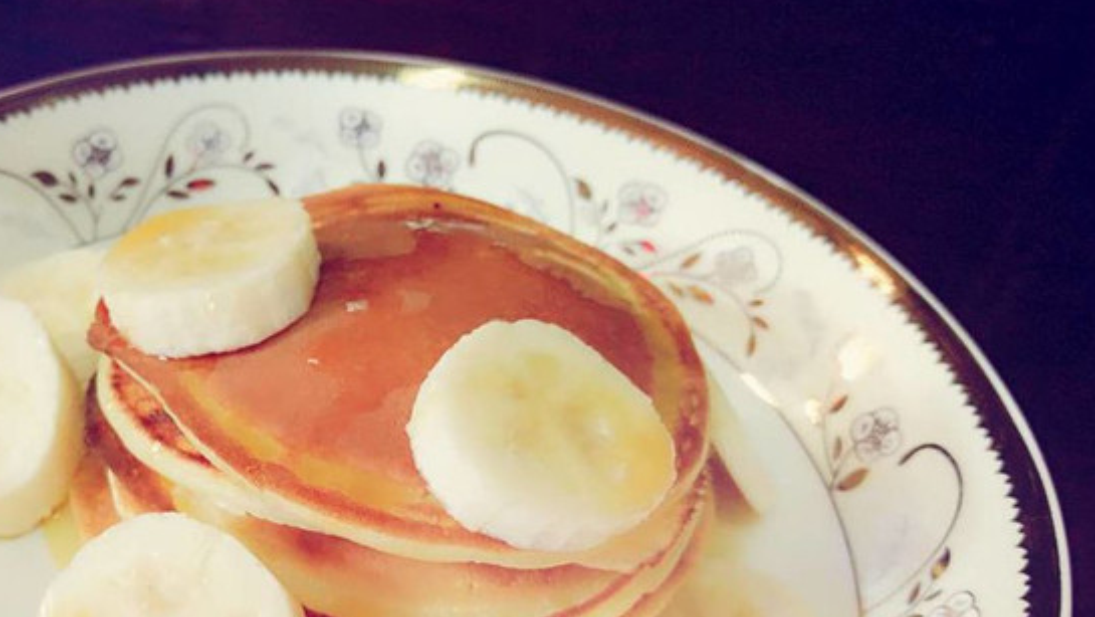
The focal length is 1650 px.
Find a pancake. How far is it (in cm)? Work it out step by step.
Position in the image: (362, 477)
Endpoints: (91, 392), (706, 519)
Size in pixels = √((706 - 91)² + (519 - 392)²) = 628 px
Real size ≈ 8.8 cm
Depth = focal length × real size / size in pixels = 1650 × 8.8 / 628 = 23.1 cm
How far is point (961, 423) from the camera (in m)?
0.26
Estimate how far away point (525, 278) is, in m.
0.24
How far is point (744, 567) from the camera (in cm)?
25.6
